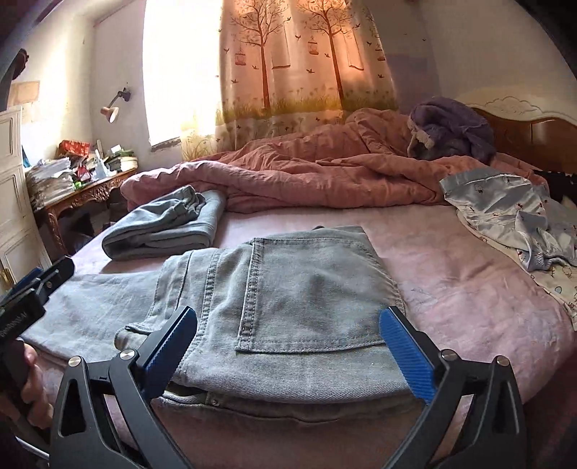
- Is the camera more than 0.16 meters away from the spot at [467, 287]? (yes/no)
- yes
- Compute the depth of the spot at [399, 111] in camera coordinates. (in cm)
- 122.3 centimeters
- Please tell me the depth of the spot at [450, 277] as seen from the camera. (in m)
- 0.241 meters
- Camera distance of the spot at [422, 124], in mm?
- 642 millimeters
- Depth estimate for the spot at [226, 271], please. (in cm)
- 23.4 centimeters
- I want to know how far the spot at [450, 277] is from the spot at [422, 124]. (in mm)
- 704 millimeters
